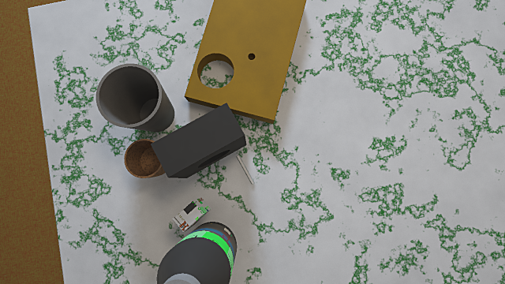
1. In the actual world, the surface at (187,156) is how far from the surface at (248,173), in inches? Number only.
3.9
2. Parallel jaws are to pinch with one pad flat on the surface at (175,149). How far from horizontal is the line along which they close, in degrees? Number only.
90
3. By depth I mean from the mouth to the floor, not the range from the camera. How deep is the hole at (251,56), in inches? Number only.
0.4
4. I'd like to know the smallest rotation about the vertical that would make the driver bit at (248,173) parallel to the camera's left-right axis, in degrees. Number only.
61
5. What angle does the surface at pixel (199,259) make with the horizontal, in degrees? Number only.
64
